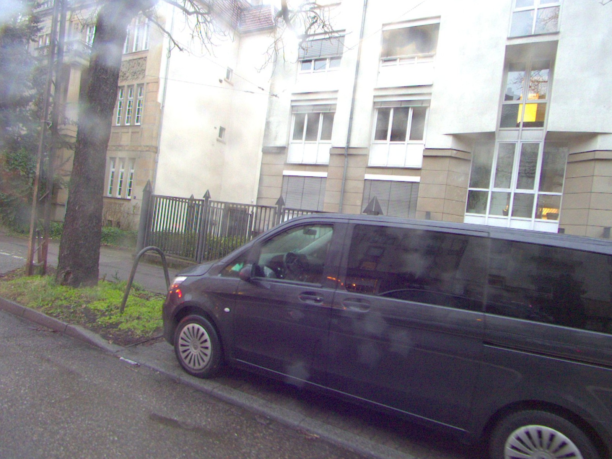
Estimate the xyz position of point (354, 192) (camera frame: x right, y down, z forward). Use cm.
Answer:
(192, -141, 1492)

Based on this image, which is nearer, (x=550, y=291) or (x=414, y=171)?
(x=550, y=291)

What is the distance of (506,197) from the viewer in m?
14.1

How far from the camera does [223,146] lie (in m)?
25.6

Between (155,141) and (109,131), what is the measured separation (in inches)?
592

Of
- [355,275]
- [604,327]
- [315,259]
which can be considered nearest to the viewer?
[604,327]

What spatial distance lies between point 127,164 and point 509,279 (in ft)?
73.3

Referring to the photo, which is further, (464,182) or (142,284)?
(464,182)

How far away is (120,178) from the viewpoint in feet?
72.3

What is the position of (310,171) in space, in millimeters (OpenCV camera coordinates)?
(196, -2340, 15936)

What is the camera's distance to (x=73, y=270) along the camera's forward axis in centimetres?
640

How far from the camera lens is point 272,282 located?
140 inches

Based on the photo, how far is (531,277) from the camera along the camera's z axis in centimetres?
262

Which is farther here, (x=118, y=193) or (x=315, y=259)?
(x=118, y=193)

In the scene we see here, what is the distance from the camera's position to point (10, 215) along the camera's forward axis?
1498 centimetres

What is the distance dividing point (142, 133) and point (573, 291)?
22.1 m

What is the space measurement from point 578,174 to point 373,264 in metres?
11.9

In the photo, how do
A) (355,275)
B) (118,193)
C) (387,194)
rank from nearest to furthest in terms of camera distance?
(355,275) → (387,194) → (118,193)

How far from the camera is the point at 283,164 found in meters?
16.6

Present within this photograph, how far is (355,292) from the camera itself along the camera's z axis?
3.20 metres

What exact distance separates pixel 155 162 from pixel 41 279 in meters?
15.4

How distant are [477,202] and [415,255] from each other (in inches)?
502

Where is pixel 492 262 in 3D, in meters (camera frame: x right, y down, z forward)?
(1.39, 0.23, 2.78)
